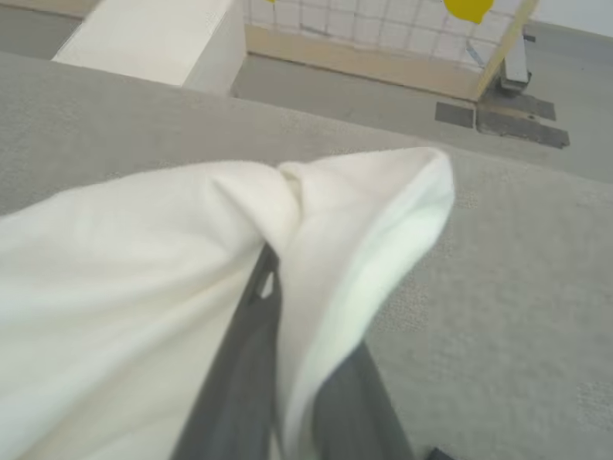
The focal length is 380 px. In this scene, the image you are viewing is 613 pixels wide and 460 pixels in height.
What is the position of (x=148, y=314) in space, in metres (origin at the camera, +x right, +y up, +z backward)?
(-0.061, -0.032, -0.145)

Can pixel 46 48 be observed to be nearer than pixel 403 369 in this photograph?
No

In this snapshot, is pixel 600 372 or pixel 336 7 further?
pixel 336 7

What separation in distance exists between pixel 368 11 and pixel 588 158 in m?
0.478

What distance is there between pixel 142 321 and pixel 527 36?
0.966 metres

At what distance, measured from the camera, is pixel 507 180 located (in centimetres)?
24.7

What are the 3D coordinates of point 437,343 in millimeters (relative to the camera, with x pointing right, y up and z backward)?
(62, -53, -186)

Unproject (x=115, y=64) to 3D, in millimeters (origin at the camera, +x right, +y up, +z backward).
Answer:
(-287, 250, -546)

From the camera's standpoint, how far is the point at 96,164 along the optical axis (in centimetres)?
21.7

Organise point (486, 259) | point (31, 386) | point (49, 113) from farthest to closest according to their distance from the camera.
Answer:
point (49, 113) → point (486, 259) → point (31, 386)

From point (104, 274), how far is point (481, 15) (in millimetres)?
682

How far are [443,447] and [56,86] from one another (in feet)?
1.030

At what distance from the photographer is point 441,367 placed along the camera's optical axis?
181mm

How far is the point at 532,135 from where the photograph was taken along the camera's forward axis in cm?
72.4

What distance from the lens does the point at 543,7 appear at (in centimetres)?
74.0

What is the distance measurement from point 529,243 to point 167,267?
7.60 inches

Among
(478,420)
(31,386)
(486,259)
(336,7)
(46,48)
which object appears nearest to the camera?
(31,386)

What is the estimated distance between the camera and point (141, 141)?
0.230 meters

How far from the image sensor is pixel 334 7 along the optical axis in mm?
646

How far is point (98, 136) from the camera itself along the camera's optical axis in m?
0.229

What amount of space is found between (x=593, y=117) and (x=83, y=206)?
912 millimetres

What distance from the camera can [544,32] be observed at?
0.798 metres

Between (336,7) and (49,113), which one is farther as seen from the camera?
(336,7)
